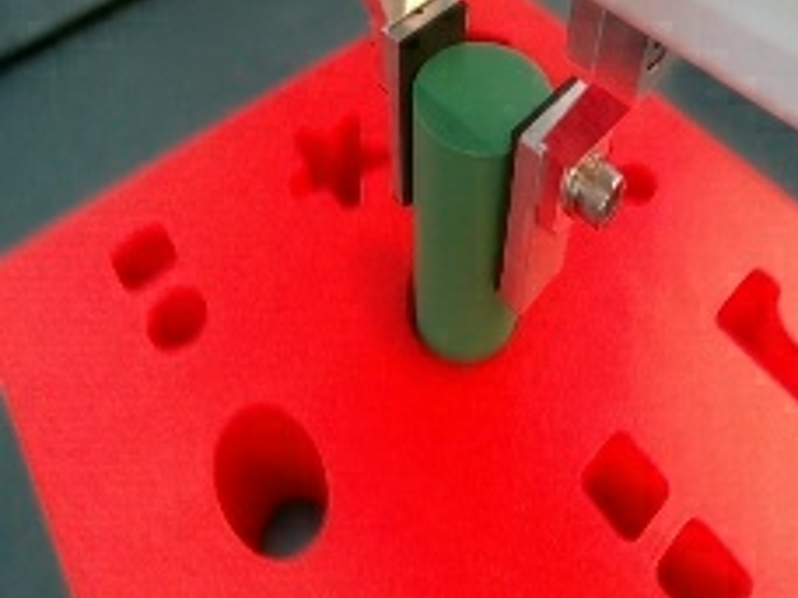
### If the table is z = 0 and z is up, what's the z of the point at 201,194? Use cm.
4.9cm

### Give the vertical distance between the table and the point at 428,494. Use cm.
5.0cm

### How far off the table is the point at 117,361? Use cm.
4.9cm

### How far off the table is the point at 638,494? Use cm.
4.0cm

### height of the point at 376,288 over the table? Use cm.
4.9cm

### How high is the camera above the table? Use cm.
18.4cm

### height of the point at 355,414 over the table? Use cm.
5.0cm

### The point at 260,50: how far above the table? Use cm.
0.0cm

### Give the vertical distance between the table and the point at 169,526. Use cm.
5.0cm

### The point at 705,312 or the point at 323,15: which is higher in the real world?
the point at 705,312

